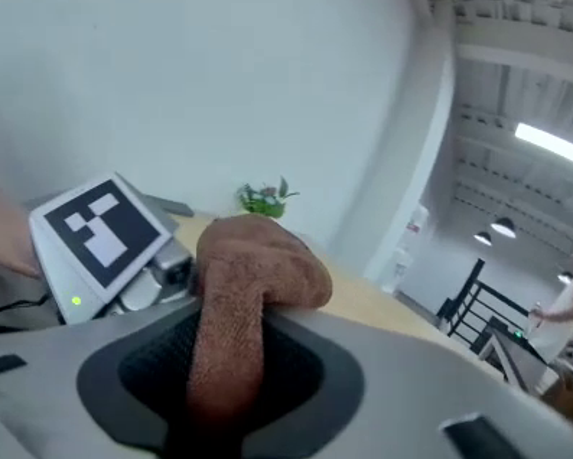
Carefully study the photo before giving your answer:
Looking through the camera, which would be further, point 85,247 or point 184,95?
point 184,95

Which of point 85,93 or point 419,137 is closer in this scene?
point 85,93

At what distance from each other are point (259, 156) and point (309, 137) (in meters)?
0.281

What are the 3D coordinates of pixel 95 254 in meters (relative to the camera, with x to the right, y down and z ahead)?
(-0.098, 0.018, 0.088)

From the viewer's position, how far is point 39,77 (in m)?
0.200

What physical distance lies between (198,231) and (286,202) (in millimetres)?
532

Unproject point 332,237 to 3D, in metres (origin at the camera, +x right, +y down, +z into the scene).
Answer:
(0.314, 0.057, 1.529)

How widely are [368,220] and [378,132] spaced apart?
0.585 meters

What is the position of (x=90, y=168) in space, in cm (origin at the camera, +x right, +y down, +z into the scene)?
(-50.0, -14.2, 39.5)

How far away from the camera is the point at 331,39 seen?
72.9 cm

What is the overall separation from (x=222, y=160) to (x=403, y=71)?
150.8cm

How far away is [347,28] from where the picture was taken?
0.757 metres

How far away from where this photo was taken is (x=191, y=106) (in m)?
0.505

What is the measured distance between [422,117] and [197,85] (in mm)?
1501

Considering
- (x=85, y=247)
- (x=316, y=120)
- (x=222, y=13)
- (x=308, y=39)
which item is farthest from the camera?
(x=316, y=120)

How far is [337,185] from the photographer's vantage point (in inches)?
49.18

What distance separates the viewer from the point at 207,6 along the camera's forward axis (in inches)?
14.75

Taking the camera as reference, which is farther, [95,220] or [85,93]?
[85,93]

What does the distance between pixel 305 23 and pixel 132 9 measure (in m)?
0.623

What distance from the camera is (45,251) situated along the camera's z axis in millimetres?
66

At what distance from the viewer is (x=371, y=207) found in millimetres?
1509

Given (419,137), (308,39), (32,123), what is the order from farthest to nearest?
1. (419,137)
2. (308,39)
3. (32,123)

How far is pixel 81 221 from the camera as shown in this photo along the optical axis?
0.085 m
